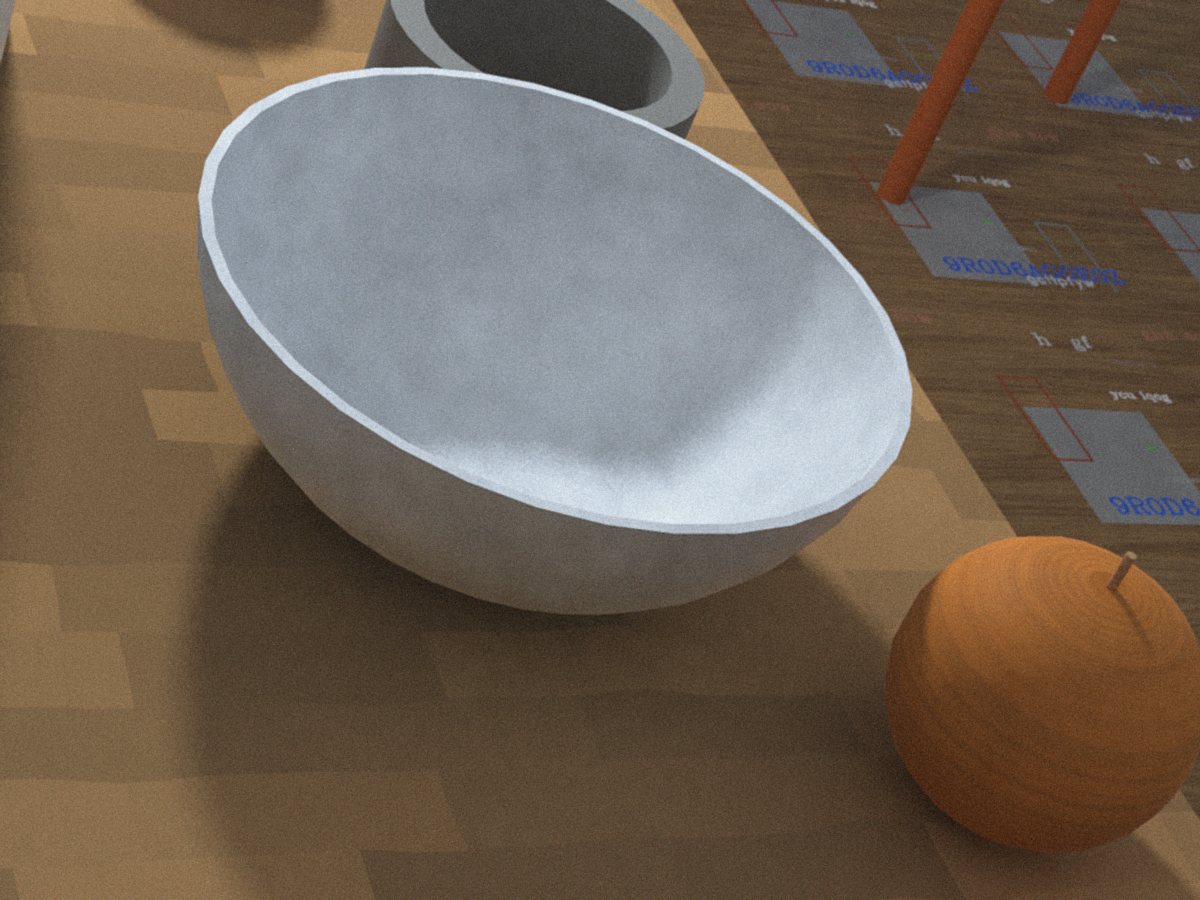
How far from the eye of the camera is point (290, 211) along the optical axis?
0.607 meters

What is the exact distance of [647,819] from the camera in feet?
1.758

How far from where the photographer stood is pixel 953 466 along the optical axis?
2.254 feet

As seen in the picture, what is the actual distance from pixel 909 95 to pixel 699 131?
1.643 meters

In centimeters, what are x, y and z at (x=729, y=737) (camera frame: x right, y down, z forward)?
(3.0, 6.8, 56.6)

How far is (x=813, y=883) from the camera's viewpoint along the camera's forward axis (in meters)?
0.538

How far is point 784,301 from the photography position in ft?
2.072

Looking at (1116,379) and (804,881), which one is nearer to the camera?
(804,881)

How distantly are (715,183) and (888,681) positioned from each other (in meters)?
0.152

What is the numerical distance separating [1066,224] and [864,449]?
1.762 metres

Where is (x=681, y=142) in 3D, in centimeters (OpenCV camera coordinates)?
(2.2, -8.2, 64.0)

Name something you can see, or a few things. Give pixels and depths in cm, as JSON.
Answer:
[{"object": "bowl", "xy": [539, 340], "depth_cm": 64.6}]

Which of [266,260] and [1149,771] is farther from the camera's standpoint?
[266,260]

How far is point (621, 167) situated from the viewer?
2.118 feet

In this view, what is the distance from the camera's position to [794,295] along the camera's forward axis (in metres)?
0.630

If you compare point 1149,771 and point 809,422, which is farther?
point 809,422

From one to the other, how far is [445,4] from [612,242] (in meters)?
0.117

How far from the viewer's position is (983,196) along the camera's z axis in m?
2.277
